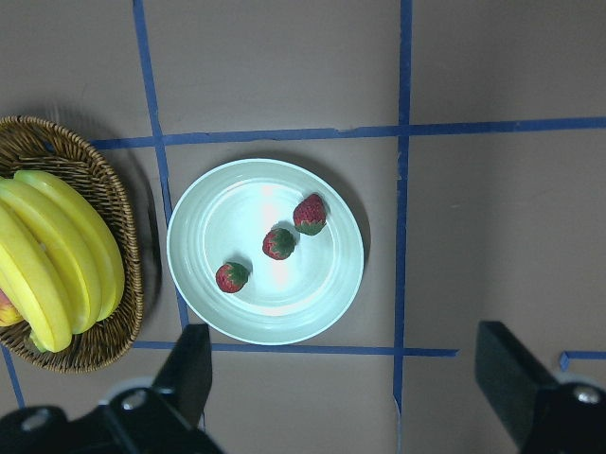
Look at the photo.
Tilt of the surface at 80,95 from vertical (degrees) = 90
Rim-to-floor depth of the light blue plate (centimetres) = 2
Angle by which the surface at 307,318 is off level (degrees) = 28
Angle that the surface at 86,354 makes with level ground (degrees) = 42
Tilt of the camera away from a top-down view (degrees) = 20
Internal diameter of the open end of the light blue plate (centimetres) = 19
